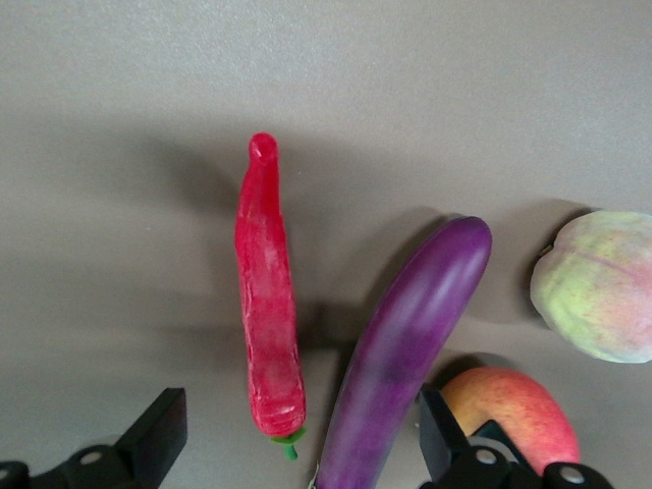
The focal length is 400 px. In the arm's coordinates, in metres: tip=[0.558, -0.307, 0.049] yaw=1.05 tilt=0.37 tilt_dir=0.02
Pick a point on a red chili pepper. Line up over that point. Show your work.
Red chili pepper: at (270, 307)
Where the gripper would land: (293, 343)
Gap right in the picture: about -0.009 m
Gap up in the picture: about 0.022 m
Picture right, in the arm's axes = (cos(yaw), sin(yaw)) = (cos(1.05), sin(1.05)) = (0.498, 0.867)
Picture up, in the arm's axes = (-sin(yaw), cos(yaw)) = (-0.867, 0.498)
Move = gap right * picture right + gap up * picture up = -0.009 * (0.498, 0.867) + 0.022 * (-0.867, 0.498) = (-0.024, 0.003) m
Goal = tip + move = (0.558, -0.307) + (-0.024, 0.003) = (0.534, -0.304) m
Length of the move = sqrt((-0.024)^2 + 0.003^2) = 0.024 m
Lined up before the move (within 0.02 m)? 0.024 >= 0.02, so no
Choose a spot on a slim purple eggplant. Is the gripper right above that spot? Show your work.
Slim purple eggplant: at (408, 357)
Where the gripper would land: (293, 343)
Gap right in the picture: about 0.052 m
Gap up in the picture: about -0.001 m
Picture right, in the arm's axes = (cos(yaw), sin(yaw)) = (cos(1.05), sin(1.05)) = (0.498, 0.867)
Picture up, in the arm's axes = (-sin(yaw), cos(yaw)) = (-0.867, 0.498)
Move = gap right * picture right + gap up * picture up = 0.052 * (0.498, 0.867) + (-0.001) * (-0.867, 0.498) = (0.027, 0.045) m
Goal = tip + move = (0.558, -0.307) + (0.027, 0.045) = (0.585, -0.262) m
Length of the move = sqrt(0.027^2 + 0.045^2) = 0.052 m
Lined up (within 0.02 m)? 0.052 >= 0.02, so no
